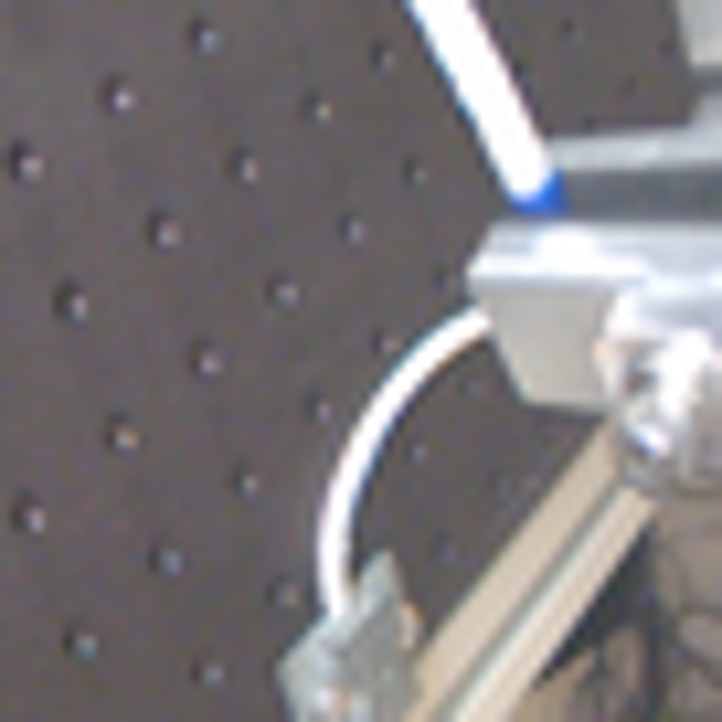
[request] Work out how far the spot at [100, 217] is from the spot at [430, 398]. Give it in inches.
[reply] They're about 4.2 in apart.
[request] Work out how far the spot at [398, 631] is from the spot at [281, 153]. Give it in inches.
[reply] They're about 3.8 in apart.
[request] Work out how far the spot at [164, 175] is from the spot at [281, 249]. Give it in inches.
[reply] They're about 1.4 in apart.
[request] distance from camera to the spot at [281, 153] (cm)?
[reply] 26.6 cm, roughly.
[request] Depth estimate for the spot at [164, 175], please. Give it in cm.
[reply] 24.5 cm or so.
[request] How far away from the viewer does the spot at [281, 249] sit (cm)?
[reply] It's roughly 26.8 cm from the lens.
